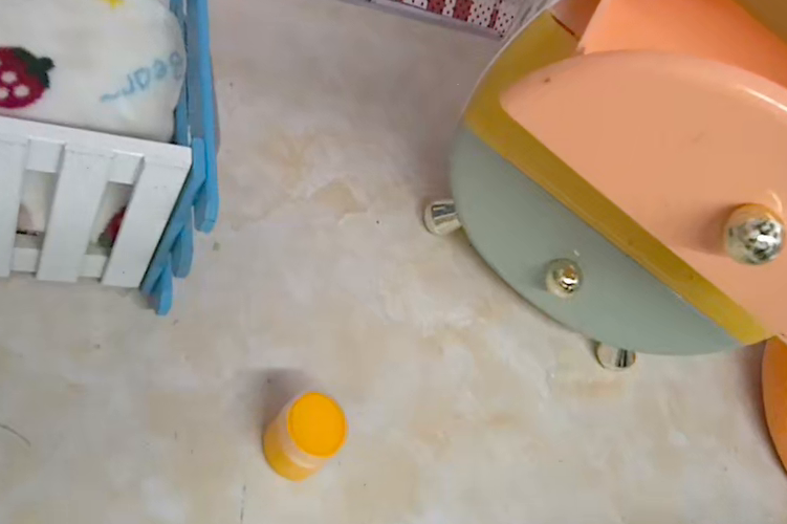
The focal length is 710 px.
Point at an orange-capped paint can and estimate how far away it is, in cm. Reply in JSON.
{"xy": [305, 435], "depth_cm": 34.0}
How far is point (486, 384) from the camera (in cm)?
45.1
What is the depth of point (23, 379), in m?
0.33
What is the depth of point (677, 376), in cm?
53.7
